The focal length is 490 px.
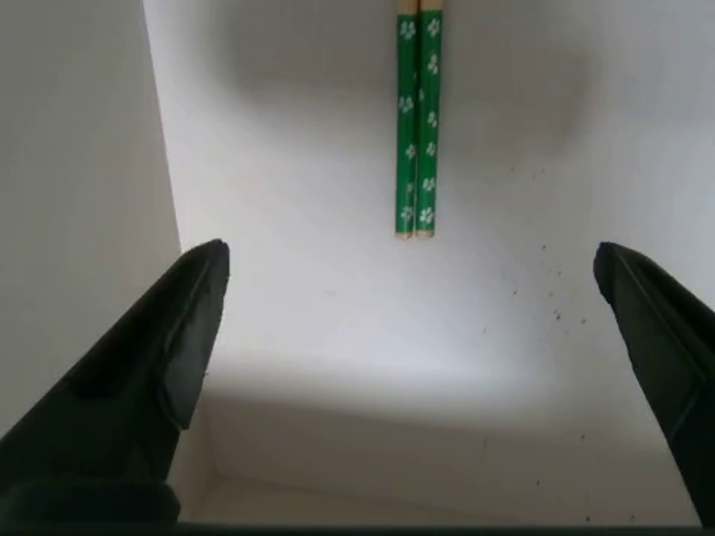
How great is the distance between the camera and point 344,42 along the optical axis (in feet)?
0.523

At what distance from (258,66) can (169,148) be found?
0.048 metres

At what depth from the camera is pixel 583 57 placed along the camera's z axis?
14.7 cm

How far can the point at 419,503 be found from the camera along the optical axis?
0.241 m

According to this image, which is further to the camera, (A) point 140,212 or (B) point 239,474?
(B) point 239,474

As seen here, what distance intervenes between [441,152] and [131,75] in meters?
0.107

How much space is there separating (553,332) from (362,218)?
0.284ft

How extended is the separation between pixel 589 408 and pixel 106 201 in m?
0.198

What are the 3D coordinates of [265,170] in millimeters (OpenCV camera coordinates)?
(-34, -36, 184)

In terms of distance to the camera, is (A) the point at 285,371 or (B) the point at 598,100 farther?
(A) the point at 285,371

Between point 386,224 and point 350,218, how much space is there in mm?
14

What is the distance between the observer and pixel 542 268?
17.8cm

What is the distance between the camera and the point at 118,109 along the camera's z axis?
0.161 metres

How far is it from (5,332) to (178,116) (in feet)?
0.302

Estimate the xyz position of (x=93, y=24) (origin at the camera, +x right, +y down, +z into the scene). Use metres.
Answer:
(-0.077, -0.072, 0.146)

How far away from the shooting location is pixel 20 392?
0.136m

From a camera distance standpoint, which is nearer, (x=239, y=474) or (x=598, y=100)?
(x=598, y=100)

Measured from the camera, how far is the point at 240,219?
0.194m

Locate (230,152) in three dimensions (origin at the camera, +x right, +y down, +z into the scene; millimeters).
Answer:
(-47, -43, 184)

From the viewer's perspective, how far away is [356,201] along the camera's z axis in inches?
7.17

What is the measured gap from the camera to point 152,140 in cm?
18.0
